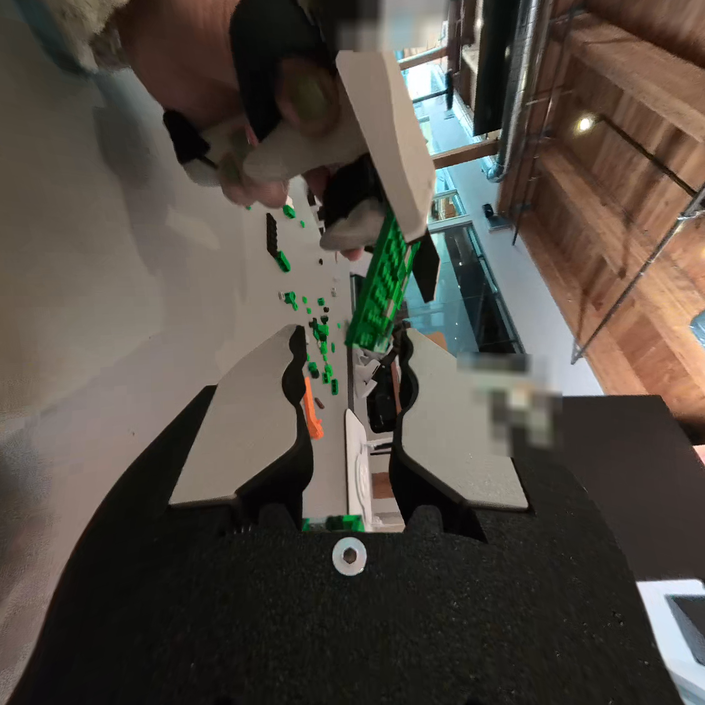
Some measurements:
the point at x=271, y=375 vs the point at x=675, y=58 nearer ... The point at x=271, y=375
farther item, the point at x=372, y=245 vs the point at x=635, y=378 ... The point at x=635, y=378
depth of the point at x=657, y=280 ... 2.80 meters
